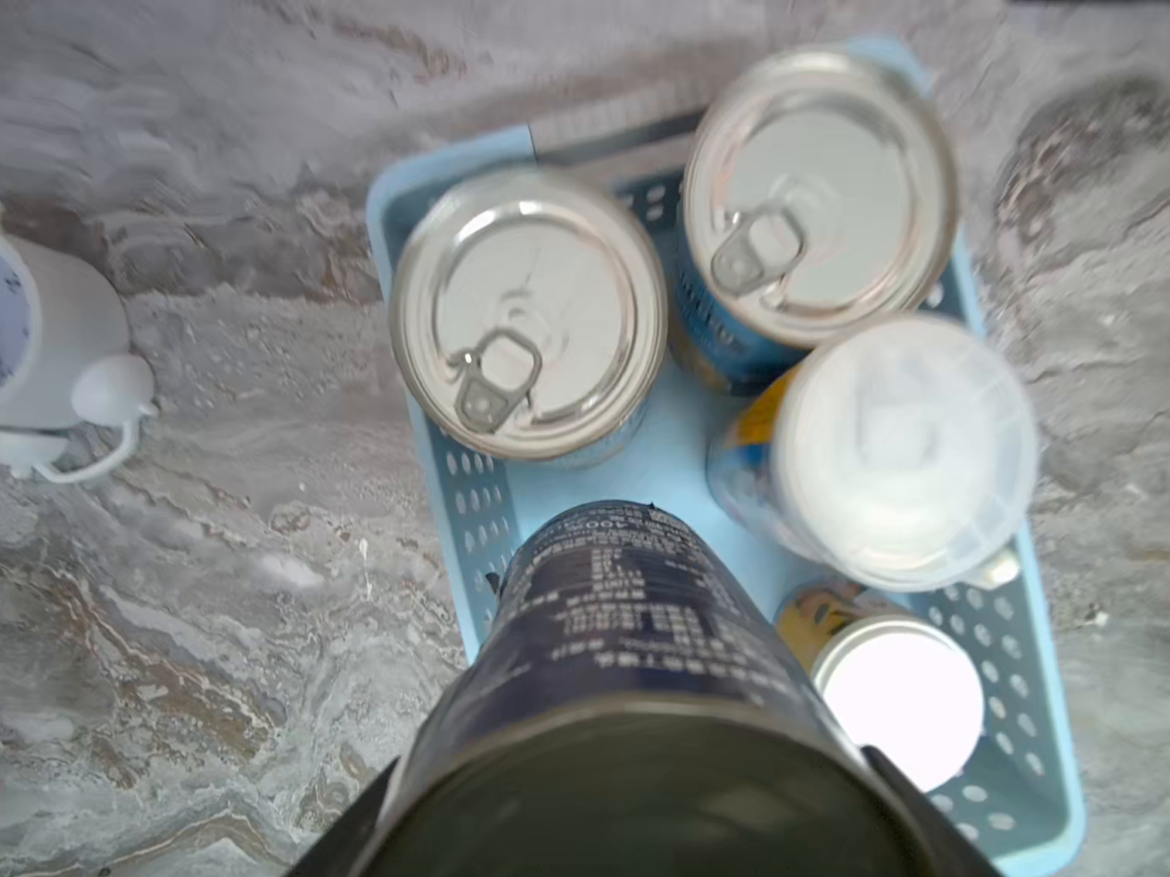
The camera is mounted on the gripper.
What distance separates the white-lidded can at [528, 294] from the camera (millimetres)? 162 millimetres
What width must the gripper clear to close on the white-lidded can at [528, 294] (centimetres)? 8.5 centimetres
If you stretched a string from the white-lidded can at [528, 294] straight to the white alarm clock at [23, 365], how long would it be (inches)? 9.8 inches
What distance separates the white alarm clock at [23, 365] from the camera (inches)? 9.1 inches
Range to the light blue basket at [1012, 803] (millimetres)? 217 millimetres
